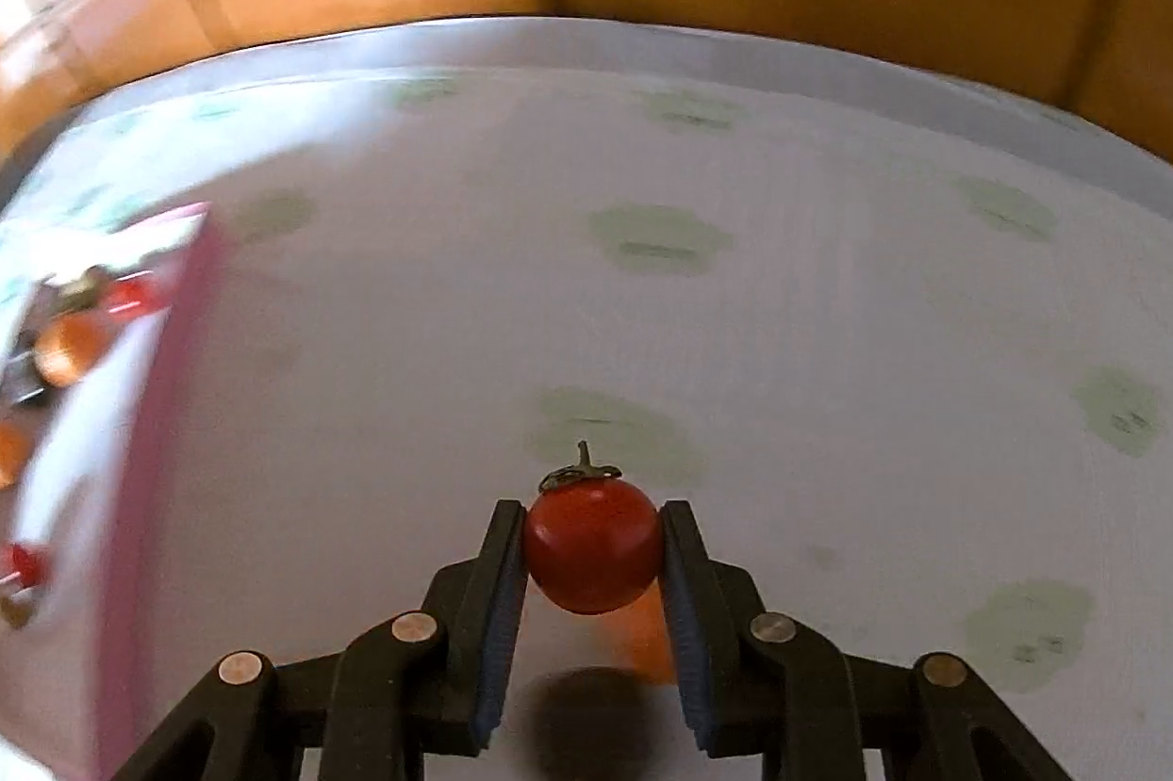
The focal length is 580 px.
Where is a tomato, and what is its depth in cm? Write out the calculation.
Position in the image: (590, 528)
Edge pixels: (541, 492), (644, 592)
Apparent span = √((644 - 541)² + (592 - 492)²) = 144 px
Actual span ≈ 2.9 cm
Depth = focal length · actual span / apparent span = 580 · 2.9 / 144 = 11.7 cm
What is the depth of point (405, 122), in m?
0.31
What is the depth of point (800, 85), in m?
0.30
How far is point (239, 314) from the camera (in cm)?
25.5
